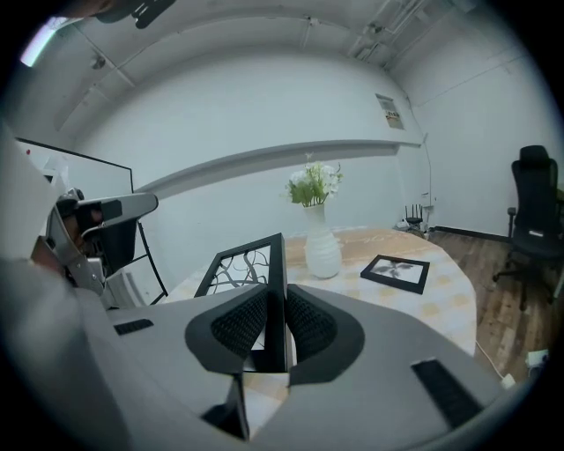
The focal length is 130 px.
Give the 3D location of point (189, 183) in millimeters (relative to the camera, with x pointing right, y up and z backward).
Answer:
(-869, 360, -1123)

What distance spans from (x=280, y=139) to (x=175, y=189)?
1.12m

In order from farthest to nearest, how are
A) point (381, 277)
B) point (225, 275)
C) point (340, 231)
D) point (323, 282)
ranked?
point (340, 231), point (323, 282), point (381, 277), point (225, 275)

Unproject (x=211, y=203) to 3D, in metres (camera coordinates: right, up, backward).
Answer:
(-0.648, 0.167, -1.172)

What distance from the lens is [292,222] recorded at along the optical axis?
1.28 meters

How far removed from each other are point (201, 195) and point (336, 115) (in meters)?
1.56

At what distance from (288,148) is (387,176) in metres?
1.32

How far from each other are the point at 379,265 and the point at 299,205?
1023 millimetres

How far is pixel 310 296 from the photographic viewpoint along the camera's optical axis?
82 millimetres

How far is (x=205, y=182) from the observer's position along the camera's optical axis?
1146 mm

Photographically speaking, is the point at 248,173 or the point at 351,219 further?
the point at 351,219

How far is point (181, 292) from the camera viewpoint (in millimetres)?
391

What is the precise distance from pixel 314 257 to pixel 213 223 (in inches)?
44.36

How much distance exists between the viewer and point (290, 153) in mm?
1225

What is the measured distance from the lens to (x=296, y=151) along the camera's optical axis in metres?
1.23

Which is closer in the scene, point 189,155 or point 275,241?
point 275,241

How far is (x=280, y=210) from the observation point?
1259 millimetres

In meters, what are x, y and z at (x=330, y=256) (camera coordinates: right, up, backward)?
(0.127, -0.091, -0.314)

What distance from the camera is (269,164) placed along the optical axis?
120.9 centimetres

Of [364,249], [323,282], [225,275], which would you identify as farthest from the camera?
[364,249]

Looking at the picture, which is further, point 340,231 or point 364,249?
point 340,231

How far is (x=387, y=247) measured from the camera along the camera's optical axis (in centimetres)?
37.7

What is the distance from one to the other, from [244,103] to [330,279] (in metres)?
1.47
